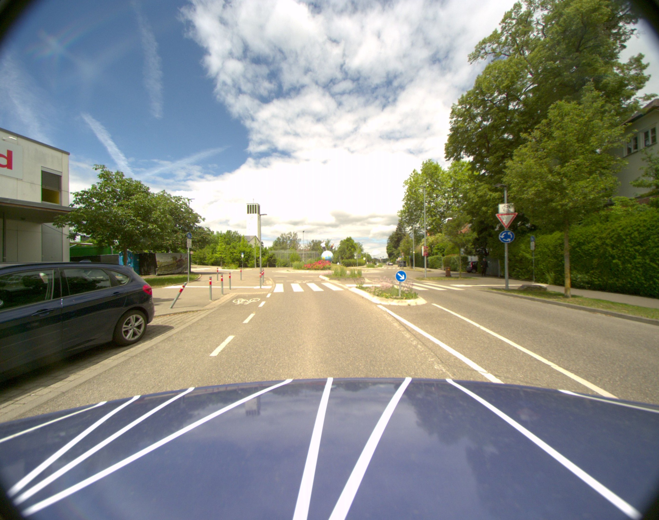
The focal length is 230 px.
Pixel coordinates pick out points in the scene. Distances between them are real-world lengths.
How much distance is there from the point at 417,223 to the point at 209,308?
57999mm

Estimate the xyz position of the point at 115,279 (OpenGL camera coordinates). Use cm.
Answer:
(-400, -32, -430)

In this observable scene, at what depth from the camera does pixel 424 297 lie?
1019 centimetres

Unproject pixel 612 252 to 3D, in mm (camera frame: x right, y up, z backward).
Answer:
(12865, 450, -10560)

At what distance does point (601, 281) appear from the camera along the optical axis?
1108 centimetres

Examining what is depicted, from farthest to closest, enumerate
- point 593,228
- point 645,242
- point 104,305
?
1. point 593,228
2. point 645,242
3. point 104,305

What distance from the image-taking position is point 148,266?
1973cm

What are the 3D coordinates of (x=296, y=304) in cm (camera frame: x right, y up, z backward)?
(-130, -159, -873)

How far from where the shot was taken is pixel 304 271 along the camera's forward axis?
31063 millimetres

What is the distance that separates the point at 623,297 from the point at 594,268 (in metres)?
1.75

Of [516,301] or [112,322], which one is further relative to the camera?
[516,301]

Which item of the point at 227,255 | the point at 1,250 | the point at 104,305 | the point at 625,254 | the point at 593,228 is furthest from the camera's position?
the point at 227,255

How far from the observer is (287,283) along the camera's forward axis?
652 inches

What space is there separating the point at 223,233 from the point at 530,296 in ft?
206

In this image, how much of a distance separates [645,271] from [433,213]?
3930 cm

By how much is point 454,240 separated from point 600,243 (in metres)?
8.32

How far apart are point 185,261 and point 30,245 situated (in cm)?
969

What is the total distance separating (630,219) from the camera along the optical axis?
10544 millimetres

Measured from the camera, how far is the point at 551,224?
8832 millimetres

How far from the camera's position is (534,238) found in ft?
52.1

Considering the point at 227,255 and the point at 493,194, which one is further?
the point at 227,255

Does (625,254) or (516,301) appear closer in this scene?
(516,301)

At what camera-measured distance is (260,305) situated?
28.2 ft
